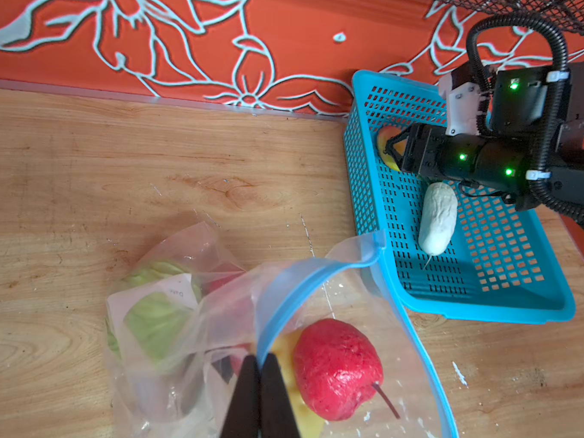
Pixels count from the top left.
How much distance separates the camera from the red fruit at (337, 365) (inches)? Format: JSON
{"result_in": 7.1}

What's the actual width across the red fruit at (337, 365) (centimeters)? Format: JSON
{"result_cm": 5.5}

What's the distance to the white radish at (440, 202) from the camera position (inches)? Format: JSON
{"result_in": 18.3}

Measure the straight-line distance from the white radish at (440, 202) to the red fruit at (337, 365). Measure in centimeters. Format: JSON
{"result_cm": 38.7}

